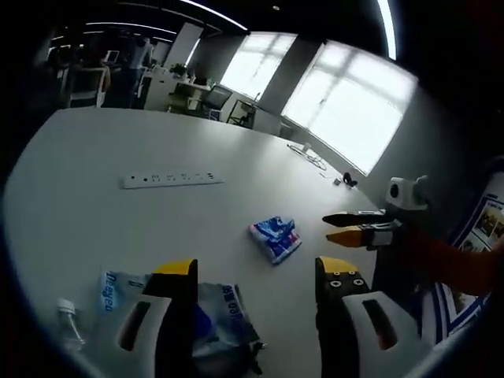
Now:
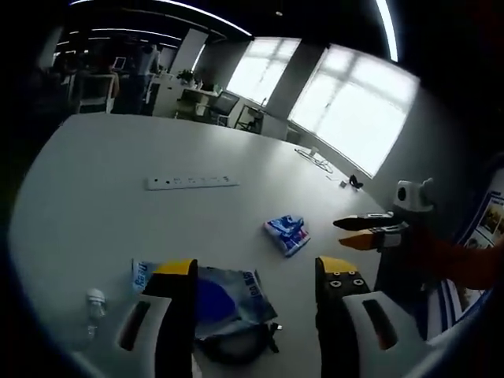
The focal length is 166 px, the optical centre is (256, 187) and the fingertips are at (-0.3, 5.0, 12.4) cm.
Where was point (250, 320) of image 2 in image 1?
[228, 342]
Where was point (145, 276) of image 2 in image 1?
[114, 286]
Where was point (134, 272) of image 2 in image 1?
[101, 282]
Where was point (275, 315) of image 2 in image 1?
[256, 337]
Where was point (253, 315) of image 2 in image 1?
[231, 336]
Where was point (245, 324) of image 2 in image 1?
[222, 347]
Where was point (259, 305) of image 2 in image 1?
[238, 326]
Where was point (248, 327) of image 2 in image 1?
[226, 350]
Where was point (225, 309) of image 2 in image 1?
[201, 327]
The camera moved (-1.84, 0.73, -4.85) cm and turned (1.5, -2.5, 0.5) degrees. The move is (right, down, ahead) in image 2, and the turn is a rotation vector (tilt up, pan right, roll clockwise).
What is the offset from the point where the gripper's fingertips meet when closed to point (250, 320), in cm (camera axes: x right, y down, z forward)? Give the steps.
In image 1: (228, 342)
Lens distortion: too large to triangulate
Estimated depth ≈ 18.5 cm
Right of the camera ≈ -1.0 cm
Down from the camera ≈ 19.5 cm
From the fingertips = (right, down, depth) - fingertips = (-1.0, 19.5, 18.5) - (-0.3, 5.0, 12.4) = (-0.7, 14.5, 6.1) cm
Is that point where the fingertips would close? no
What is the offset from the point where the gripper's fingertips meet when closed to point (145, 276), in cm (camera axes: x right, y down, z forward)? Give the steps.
In image 1: (114, 286)
Lens distortion: too large to triangulate
Estimated depth ≈ 18.5 cm
Right of the camera ≈ -17.0 cm
Down from the camera ≈ 13.5 cm
From the fingertips = (right, down, depth) - fingertips = (-17.0, 13.5, 18.5) - (-0.3, 5.0, 12.4) = (-16.7, 8.5, 6.1) cm
Is that point where the fingertips would close? no
